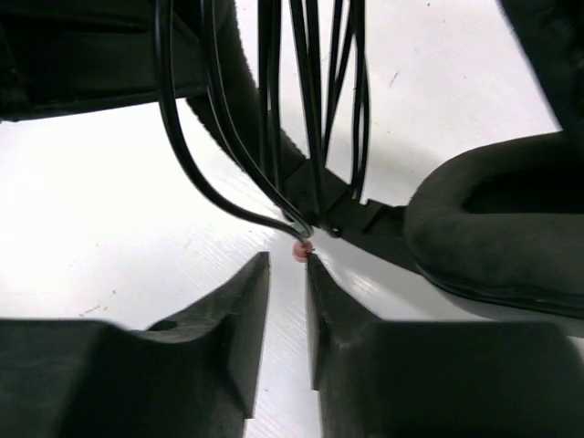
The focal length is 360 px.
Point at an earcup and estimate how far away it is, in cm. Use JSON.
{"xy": [494, 225], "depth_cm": 9.5}
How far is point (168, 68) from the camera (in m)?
0.123
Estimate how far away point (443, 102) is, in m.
0.296
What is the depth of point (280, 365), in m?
0.272
